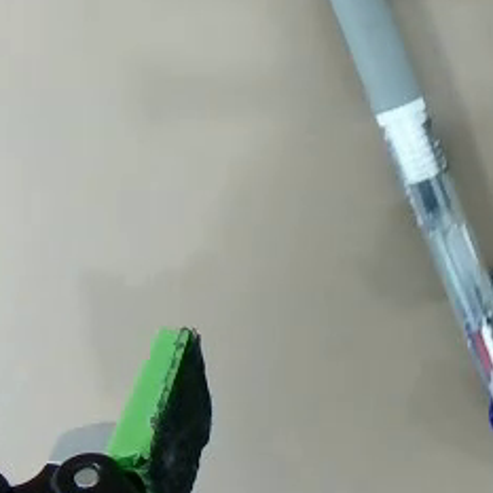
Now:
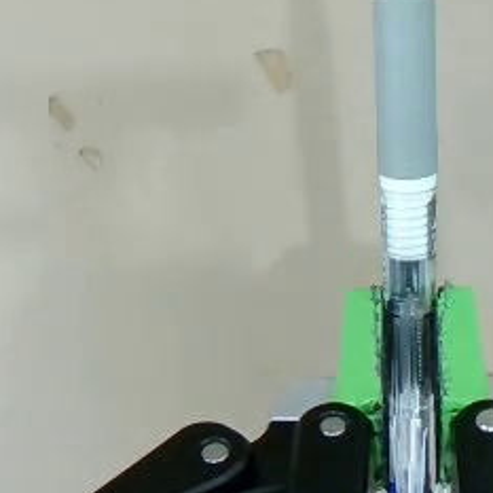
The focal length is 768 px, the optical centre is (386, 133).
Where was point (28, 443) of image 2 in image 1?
[85, 262]
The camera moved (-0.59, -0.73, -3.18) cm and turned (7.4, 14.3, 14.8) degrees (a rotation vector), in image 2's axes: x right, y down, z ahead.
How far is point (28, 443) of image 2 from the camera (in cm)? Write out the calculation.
Same point in image 1: (85, 262)
Lens distortion: too large to triangulate
Depth ~ 19.0 cm
